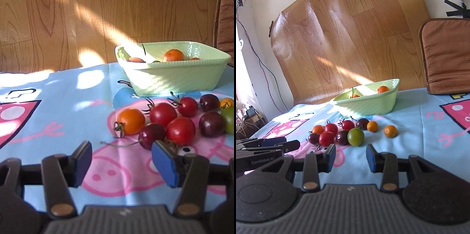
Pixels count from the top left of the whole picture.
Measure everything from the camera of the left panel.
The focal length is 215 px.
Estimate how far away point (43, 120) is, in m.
0.26
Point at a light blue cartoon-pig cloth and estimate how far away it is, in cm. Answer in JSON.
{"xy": [62, 105], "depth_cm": 30.1}
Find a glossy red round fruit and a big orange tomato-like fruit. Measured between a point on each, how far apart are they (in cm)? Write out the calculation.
Glossy red round fruit: pixel (181, 131), depth: about 19.7 cm
Big orange tomato-like fruit: pixel (131, 120), depth: about 22.2 cm
Difference across the image: about 4.8 cm
Depth difference = 22.2 - 19.7 = 2.5 cm
Distance = sqrt(difference across the image^2 + depth difference^2) = sqrt(4.8^2 + 2.5^2) = 5.4 cm
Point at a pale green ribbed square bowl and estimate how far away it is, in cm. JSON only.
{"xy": [173, 74], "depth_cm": 28.3}
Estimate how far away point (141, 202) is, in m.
0.15
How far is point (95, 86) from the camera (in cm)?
35.5
